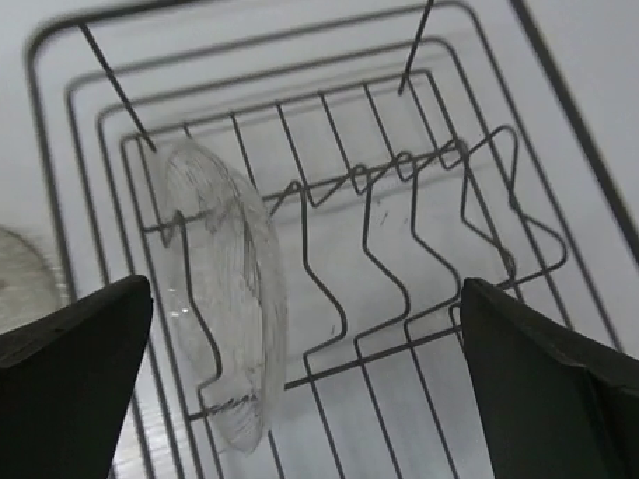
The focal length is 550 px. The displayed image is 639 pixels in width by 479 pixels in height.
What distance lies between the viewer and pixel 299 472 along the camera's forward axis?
0.316 m

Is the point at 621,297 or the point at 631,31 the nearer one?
the point at 621,297

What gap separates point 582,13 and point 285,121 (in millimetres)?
259

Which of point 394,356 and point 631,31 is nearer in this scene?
point 394,356

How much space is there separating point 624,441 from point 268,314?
158mm

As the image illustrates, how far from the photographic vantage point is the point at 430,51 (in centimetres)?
40.0

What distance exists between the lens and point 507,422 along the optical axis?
0.112 metres

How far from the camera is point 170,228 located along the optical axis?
1.134ft

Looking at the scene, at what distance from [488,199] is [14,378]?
333 millimetres

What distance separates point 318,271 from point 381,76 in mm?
150

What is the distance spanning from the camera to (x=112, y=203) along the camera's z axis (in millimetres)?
347

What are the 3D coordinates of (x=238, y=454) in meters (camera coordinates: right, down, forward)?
(-0.046, 0.122, 0.316)

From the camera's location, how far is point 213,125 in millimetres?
368

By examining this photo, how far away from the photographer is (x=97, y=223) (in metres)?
0.343

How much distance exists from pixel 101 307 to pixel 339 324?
0.233m

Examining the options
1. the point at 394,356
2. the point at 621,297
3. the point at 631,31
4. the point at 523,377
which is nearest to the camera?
the point at 523,377

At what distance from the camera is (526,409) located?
10.2 centimetres

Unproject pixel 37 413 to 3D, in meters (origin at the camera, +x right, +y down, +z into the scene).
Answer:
(-0.047, 0.029, 0.093)

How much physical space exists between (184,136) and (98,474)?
0.906 feet

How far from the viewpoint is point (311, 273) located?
0.346 m

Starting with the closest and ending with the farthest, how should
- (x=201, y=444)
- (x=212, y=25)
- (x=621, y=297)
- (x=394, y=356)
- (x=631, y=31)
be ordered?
(x=201, y=444) < (x=394, y=356) < (x=621, y=297) < (x=212, y=25) < (x=631, y=31)

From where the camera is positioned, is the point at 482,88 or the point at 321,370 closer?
the point at 321,370

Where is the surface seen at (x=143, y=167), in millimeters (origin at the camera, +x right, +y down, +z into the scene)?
(-114, -47, 356)
